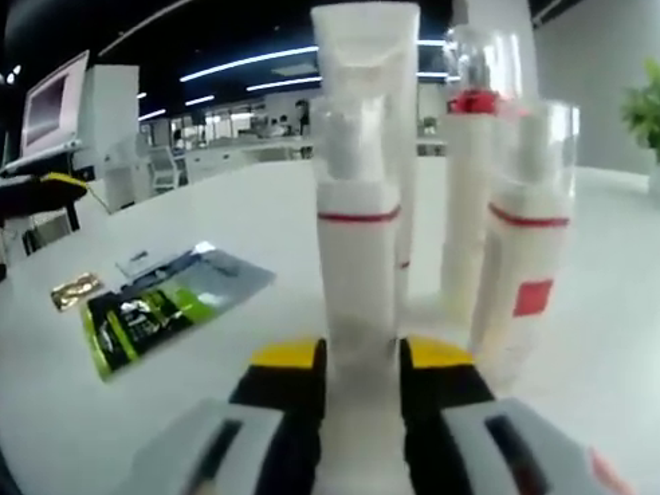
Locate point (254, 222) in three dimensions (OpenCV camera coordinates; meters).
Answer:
(-0.101, -0.032, 0.366)

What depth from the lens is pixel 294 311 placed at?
0.598 ft

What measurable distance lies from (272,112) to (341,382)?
4951mm

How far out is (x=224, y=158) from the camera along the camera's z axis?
2.54 m

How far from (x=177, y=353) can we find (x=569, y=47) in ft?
11.52

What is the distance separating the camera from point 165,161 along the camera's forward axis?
9.192 ft

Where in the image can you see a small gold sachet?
(74,291)

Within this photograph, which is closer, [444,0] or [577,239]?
[577,239]

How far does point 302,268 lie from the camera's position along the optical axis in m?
0.24

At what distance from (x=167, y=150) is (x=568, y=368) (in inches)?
138.90

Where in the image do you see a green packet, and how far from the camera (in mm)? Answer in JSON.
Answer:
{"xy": [152, 309], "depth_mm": 179}

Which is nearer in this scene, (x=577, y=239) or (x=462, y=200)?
(x=462, y=200)

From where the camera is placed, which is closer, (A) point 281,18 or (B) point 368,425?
(B) point 368,425

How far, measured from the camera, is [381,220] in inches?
3.58

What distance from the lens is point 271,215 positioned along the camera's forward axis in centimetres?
39.0

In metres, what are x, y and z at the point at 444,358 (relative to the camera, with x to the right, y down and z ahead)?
(0.040, 0.042, 0.091)

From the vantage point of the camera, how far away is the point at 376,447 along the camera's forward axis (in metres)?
0.09

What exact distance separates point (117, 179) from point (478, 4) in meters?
4.97

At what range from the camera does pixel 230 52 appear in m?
3.58
